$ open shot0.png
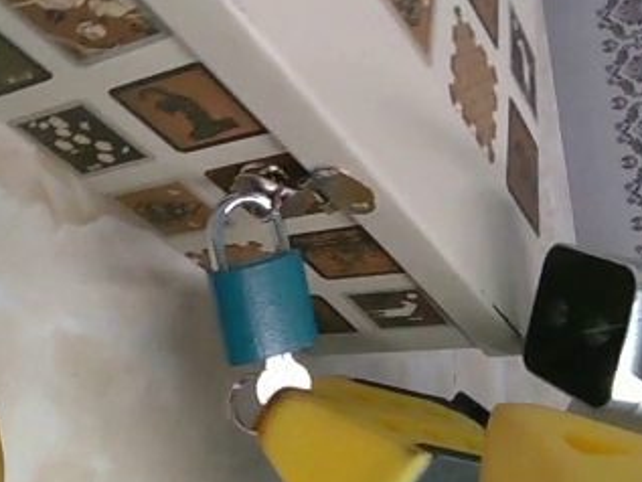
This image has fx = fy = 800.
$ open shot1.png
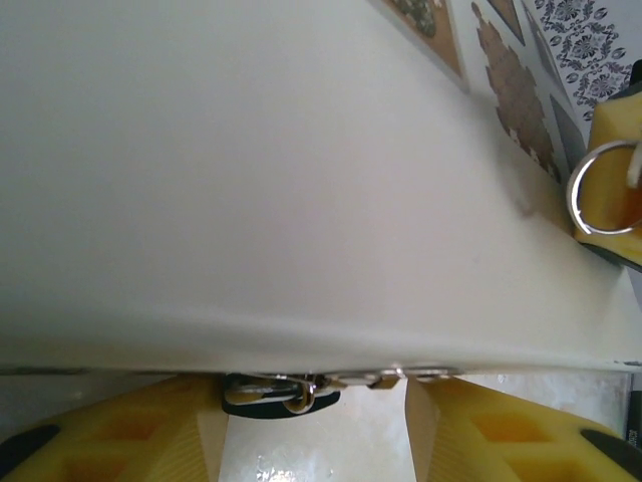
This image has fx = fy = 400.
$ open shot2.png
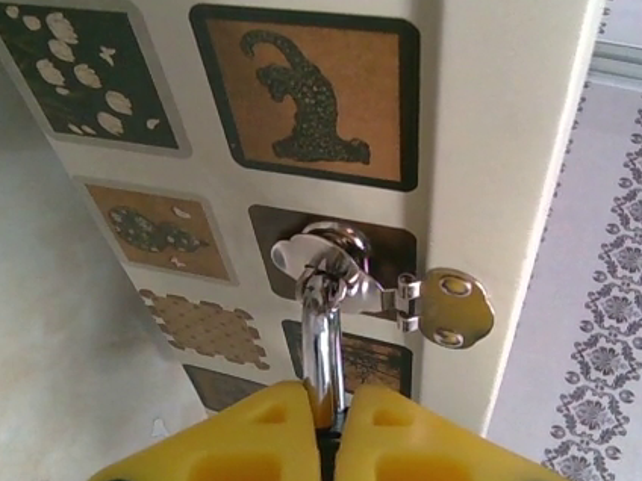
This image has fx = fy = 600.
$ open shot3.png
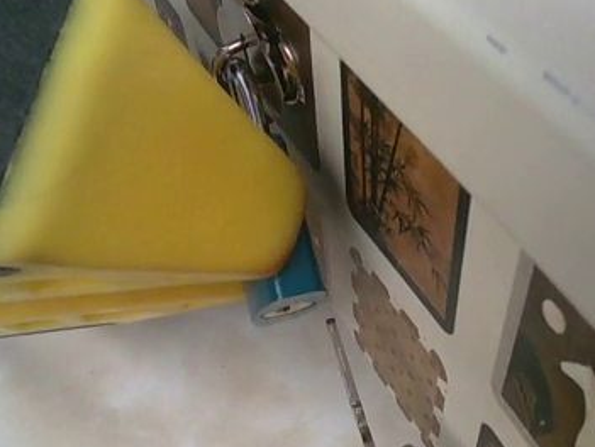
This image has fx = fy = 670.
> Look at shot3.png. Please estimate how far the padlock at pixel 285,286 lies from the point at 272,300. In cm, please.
0.4 centimeters
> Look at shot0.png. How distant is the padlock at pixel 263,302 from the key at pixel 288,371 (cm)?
2.2 centimeters
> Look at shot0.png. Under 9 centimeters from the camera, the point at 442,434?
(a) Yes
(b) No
b
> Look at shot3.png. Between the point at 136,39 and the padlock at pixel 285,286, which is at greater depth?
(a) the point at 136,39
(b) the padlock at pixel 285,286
b
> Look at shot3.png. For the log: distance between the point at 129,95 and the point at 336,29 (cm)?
2.5 centimeters
